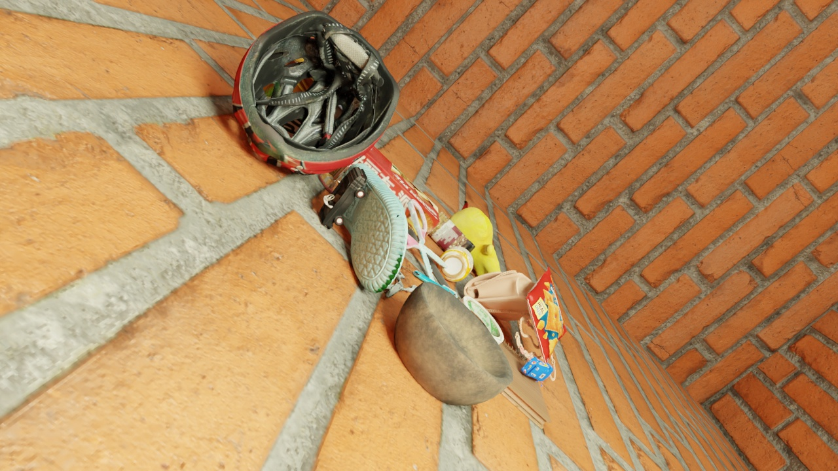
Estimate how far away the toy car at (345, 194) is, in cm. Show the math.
Edge pixels: (364, 171), (321, 223)
Actual size ≈ 9.4 cm
Apparent size = √((364 − 321)² + (223 − 171)²) = 67 px
Focal length ≈ 600 px
Distance = focal length × actual size / apparent size = 600 × 9.4 / 67 = 84.2 cm
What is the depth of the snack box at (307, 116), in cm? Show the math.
Edge pixels: (307, 58), (307, 174)
Actual size ≈ 19.5 cm
Apparent size = 174 − 58 = 116 px
Distance = focal length × actual size / apparent size = 600 × 19.5 / 116 = 100.9 cm
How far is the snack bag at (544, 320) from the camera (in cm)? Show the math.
Edge pixels: (548, 268), (548, 362)
Actual size ≈ 16.4 cm
Apparent size = 362 − 268 = 94 px
Distance = focal length × actual size / apparent size = 600 × 16.4 / 94 = 104.7 cm
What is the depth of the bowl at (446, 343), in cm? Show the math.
Edge pixels: (405, 299), (499, 393)
Actual size ≈ 16.3 cm
Apparent size = √((499 − 405)² + (393 − 299)²) = 133 px
Distance = focal length × actual size / apparent size = 600 × 16.3 / 133 = 73.5 cm
